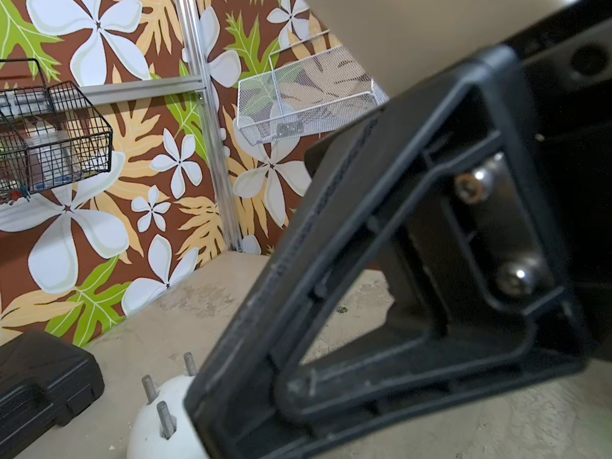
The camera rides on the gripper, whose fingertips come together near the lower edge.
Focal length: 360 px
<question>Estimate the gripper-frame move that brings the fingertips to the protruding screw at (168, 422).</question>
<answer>left 7.5 cm, then down 16.8 cm, then forward 13.0 cm</answer>
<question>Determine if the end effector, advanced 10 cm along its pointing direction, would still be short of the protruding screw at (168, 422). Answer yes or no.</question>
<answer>yes</answer>
